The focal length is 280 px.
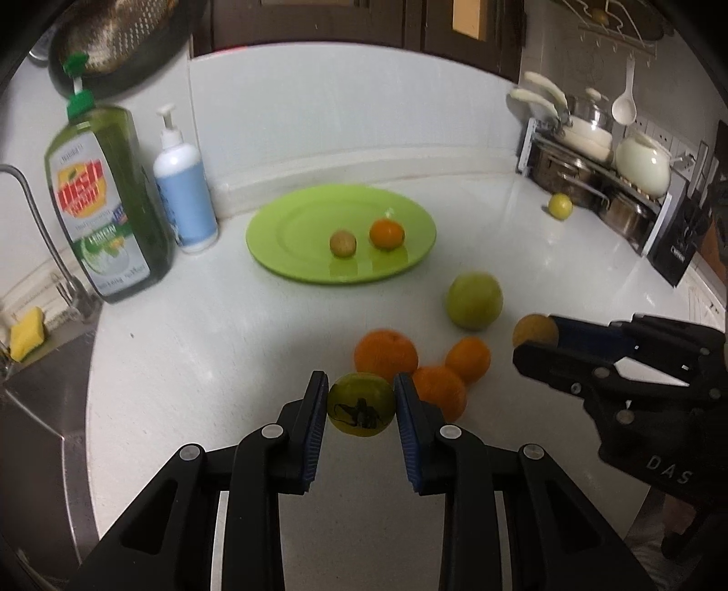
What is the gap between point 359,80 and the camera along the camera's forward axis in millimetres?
324

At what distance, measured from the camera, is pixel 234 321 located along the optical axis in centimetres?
23.2

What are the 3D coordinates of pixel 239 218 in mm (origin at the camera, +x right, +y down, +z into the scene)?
(-176, -131, 365)

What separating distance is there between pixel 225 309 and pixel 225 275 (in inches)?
2.09

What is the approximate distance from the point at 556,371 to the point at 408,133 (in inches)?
18.83

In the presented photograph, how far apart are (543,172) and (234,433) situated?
0.771 m

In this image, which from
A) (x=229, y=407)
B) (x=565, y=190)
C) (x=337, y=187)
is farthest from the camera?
(x=565, y=190)

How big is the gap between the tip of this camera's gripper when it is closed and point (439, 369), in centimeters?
5.8

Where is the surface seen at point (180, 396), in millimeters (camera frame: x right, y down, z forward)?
(-140, 68, 177)

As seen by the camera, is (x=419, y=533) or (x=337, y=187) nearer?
(x=419, y=533)

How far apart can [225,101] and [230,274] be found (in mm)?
241

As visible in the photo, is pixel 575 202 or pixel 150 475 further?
pixel 575 202

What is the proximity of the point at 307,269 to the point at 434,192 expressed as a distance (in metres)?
0.303

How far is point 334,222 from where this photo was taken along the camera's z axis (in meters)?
0.340

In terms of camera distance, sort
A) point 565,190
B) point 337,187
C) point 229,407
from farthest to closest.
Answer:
point 565,190 > point 337,187 > point 229,407

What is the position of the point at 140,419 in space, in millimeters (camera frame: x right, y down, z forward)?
(-174, 88, 157)

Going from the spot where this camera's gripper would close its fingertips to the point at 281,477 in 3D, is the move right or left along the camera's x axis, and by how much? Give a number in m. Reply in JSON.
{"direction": "left", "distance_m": 0.022}

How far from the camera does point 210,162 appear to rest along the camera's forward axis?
312mm

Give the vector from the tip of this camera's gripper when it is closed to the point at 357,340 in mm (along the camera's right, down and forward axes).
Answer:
(-2, -9, 92)

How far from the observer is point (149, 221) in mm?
230

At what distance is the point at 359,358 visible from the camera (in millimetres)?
177

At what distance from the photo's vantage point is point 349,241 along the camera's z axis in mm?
277

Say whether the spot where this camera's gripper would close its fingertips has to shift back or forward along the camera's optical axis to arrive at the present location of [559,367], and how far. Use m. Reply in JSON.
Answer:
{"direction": "back", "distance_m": 0.032}

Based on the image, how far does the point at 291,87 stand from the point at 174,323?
34.0cm

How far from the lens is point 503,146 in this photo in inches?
21.68

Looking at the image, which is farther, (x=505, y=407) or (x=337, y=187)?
(x=337, y=187)

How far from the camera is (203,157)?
30.1 cm
